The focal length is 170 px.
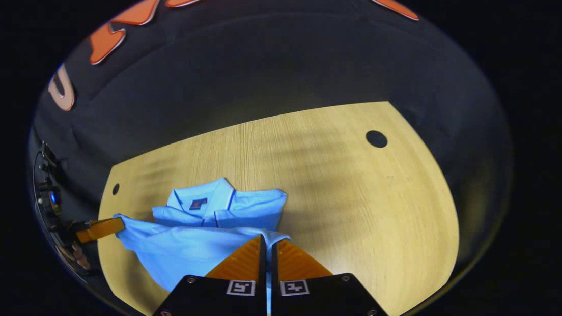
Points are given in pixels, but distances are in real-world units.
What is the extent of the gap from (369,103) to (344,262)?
439mm

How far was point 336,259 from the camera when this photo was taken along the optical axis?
7.54 inches

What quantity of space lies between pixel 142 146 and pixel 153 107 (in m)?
0.21

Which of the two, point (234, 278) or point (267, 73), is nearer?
point (234, 278)

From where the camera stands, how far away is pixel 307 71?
0.896ft

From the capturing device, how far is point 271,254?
0.342 ft

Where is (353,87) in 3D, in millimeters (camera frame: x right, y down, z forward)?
(172, -186, 322)

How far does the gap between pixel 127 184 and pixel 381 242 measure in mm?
692

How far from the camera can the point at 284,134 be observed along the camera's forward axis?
0.37 m

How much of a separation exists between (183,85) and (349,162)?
1.205ft

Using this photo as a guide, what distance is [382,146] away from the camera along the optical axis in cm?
30.5

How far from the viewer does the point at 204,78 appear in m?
0.25

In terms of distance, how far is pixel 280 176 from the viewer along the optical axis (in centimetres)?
30.3

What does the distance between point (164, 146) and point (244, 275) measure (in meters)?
0.51

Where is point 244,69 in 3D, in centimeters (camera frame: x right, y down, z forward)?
(-6.2, -18.4, 25.2)

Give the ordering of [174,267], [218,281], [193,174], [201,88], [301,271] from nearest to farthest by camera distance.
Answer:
[218,281], [301,271], [174,267], [201,88], [193,174]

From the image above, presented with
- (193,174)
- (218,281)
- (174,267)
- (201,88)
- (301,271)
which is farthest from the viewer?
(193,174)

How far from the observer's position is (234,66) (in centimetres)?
24.1

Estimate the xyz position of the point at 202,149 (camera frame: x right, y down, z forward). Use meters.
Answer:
(-0.199, -0.026, 0.383)

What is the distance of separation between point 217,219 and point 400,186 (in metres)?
0.35

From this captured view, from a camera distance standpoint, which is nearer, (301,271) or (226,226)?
(301,271)

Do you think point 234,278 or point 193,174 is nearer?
point 234,278

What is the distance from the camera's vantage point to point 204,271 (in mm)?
172
